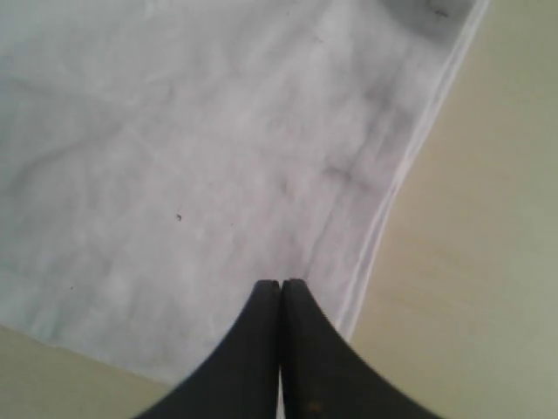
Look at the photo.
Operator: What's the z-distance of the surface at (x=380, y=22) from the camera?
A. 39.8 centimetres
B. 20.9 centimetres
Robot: B
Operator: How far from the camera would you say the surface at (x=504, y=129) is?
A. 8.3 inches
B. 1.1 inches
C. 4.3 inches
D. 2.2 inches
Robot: A
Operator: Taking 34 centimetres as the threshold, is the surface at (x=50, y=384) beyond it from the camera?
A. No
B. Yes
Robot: A
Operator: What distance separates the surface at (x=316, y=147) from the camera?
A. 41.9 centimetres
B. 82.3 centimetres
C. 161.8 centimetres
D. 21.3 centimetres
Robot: D
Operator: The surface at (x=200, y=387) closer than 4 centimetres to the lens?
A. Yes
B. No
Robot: B
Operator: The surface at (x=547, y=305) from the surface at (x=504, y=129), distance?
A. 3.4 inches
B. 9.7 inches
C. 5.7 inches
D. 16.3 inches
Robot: A
